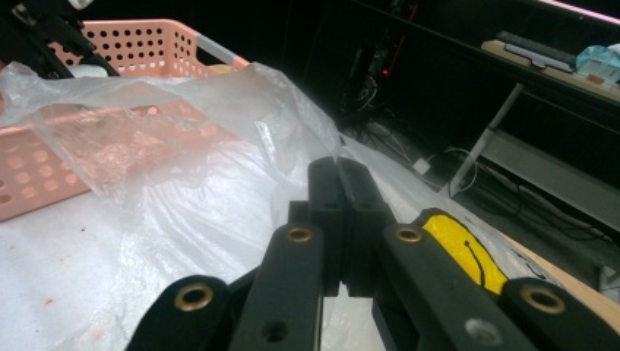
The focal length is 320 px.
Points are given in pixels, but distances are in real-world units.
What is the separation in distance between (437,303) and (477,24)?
71.38 inches

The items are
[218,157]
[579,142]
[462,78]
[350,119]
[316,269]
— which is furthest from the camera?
[350,119]

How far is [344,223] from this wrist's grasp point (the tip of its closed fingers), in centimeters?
3.0

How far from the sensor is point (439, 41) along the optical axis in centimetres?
94.1

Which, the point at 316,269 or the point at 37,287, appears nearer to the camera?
the point at 316,269

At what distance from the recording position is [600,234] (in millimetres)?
1565

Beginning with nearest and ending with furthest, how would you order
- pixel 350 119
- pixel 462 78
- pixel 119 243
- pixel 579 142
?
pixel 119 243 < pixel 579 142 < pixel 462 78 < pixel 350 119

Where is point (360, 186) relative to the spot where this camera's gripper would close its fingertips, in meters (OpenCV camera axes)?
(0.006, -0.003, -0.022)

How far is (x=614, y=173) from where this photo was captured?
123.3cm

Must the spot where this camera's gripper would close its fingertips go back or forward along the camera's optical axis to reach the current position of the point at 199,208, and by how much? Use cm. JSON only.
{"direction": "forward", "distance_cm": 19.0}

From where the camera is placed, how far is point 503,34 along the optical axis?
1.141 meters

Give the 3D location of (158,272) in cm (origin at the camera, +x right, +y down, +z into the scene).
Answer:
(-11.7, 7.6, 24.6)

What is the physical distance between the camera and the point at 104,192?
288mm

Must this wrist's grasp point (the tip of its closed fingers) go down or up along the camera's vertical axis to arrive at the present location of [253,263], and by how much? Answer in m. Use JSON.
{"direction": "down", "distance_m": 0.069}

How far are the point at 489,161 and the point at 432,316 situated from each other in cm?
168.6

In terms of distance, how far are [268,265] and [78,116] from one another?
9.70 inches

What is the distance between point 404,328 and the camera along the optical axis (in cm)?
6.7

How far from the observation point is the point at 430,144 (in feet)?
5.742

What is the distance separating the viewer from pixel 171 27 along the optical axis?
45.5 cm

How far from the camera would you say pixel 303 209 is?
0.088m

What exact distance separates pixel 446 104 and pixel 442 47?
29.10 inches

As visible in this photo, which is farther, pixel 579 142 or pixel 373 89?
pixel 373 89

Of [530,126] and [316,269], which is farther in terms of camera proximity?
[530,126]

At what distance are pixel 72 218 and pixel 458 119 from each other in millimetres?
1637

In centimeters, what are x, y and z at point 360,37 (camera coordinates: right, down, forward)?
(23.1, -62.7, 144.1)

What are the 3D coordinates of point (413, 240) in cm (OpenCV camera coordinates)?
(2.3, 1.4, 6.9)

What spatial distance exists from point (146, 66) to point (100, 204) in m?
0.268
